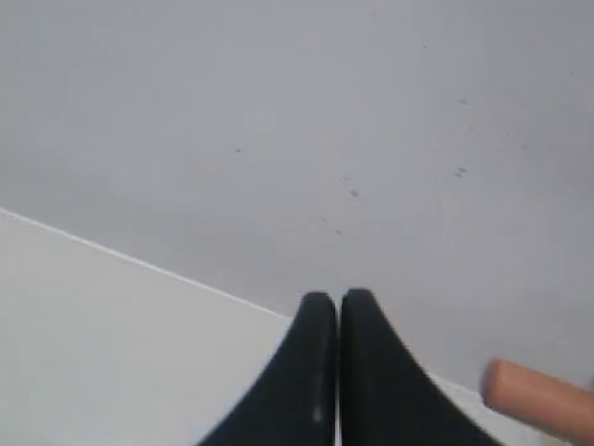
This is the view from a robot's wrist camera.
i need the depth for the spot at (269, 90)
Tell me briefly.

Somewhere near 60.2 centimetres.

How far is the spot at (240, 425) from where the picture was taken? Answer in a sentence.

I'd say 7.6 centimetres.

distance from camera to the spot at (89, 8)? Answer in a sentence.

It's 60.2 centimetres away.

Let me check the distance from the spot at (479, 278) to the spot at (240, 425). Tell me briefly.

Looks like 68.9 centimetres.

